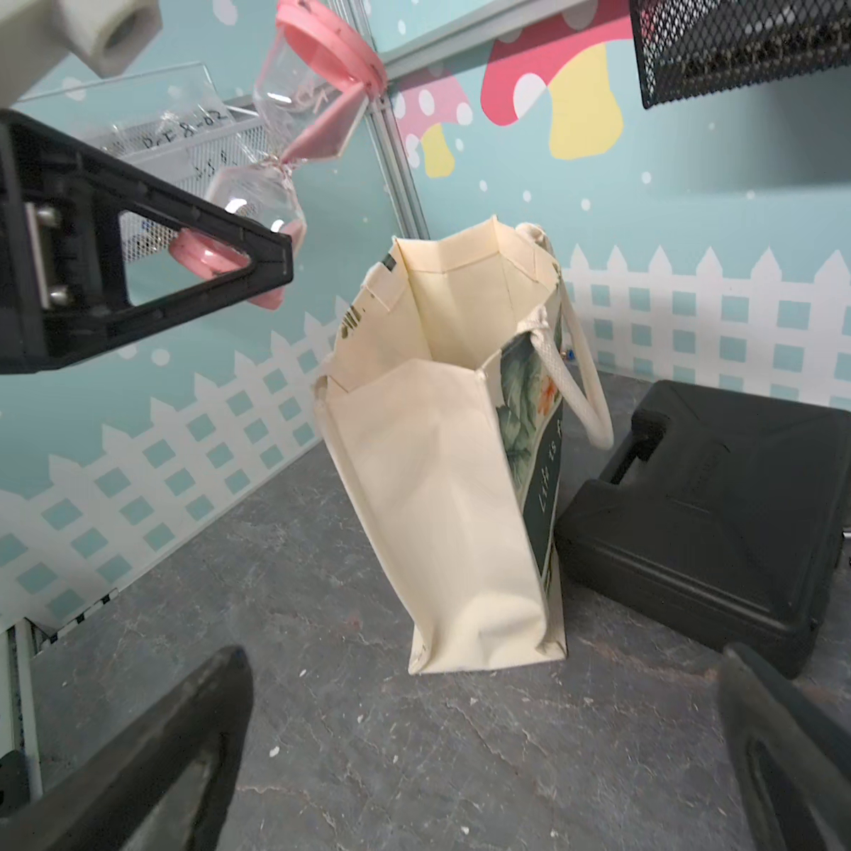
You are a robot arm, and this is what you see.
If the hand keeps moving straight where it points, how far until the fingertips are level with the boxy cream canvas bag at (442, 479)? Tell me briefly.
About 0.205 m along the axis.
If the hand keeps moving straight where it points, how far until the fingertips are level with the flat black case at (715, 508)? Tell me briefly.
About 0.247 m along the axis.
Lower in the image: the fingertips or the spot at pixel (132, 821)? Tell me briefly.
The spot at pixel (132, 821) is lower in the image.
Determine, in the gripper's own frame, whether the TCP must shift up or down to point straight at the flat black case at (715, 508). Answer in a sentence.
In the gripper frame, pointing straight at the flat black case at (715, 508) requires the gripper to move down.
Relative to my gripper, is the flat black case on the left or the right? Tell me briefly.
From what I can see, right.
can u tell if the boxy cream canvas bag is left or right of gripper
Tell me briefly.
Going by the photo, left.
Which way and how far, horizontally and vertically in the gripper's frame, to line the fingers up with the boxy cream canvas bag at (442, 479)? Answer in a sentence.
It's 0.031 m to the left and 0.093 m down in the gripper's frame.
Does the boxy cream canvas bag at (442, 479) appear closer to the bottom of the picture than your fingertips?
No.
